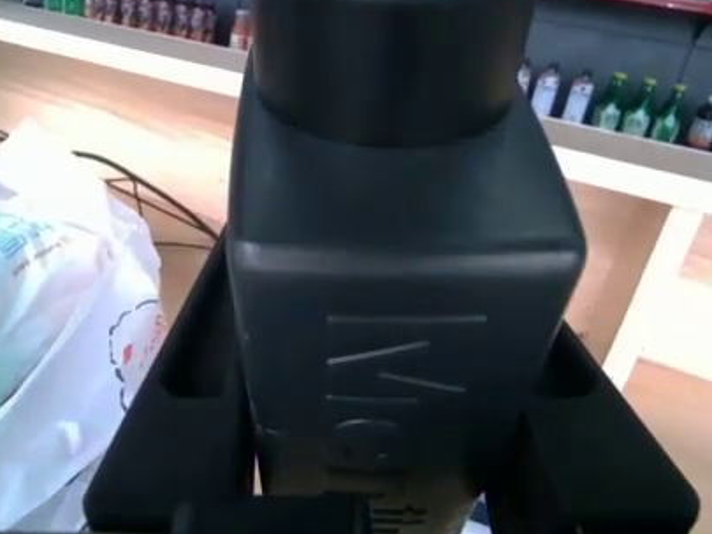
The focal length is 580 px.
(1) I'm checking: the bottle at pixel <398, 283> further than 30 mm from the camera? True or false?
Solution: True
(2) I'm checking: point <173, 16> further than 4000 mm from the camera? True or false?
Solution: False
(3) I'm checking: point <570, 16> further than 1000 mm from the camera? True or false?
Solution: True
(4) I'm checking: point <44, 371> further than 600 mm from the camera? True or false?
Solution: False
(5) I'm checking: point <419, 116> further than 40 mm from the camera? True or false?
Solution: True
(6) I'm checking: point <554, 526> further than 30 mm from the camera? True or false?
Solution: True
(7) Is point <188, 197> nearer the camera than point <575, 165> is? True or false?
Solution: False
